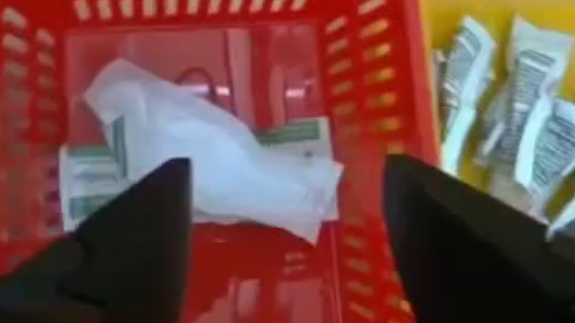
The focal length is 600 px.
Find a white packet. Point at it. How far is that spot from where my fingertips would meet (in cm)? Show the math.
Where the fingertips would meet: pixel (285, 179), depth ~ 10.9 cm
White packet: pixel (212, 164), depth ~ 17.8 cm
Ahead = object depth - fingertip depth = 17.8 - 10.9 = 6.9 cm
Right of the fingertips ~ -1.5 cm
Down from the fingertips ~ 0.7 cm
Straight-line distance = sqrt(ahead**2 + right**2 + down**2) = sqrt(6.9**2 + (-1.5)**2 + 0.7**2) = 7.1 cm
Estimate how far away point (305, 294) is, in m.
0.194
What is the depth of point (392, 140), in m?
0.164
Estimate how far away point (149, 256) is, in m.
0.071
